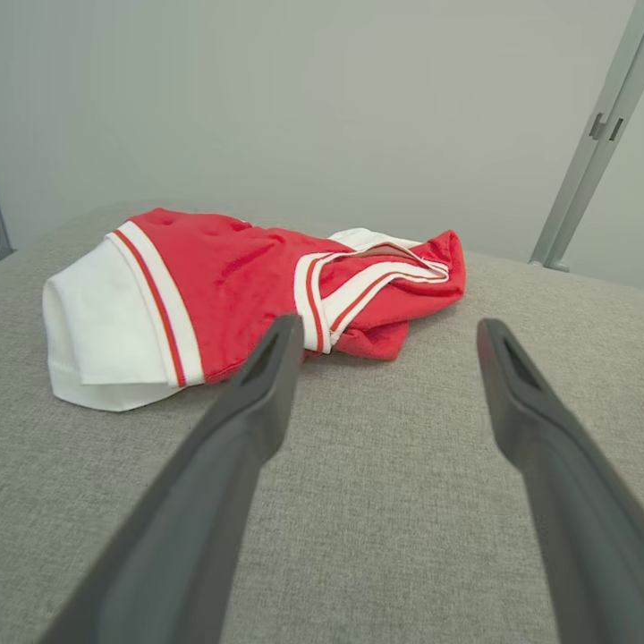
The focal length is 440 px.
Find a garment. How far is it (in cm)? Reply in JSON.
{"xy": [164, 307], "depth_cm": 22.3}
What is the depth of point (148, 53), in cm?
60.6
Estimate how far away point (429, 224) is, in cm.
74.2
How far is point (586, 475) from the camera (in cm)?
6.5
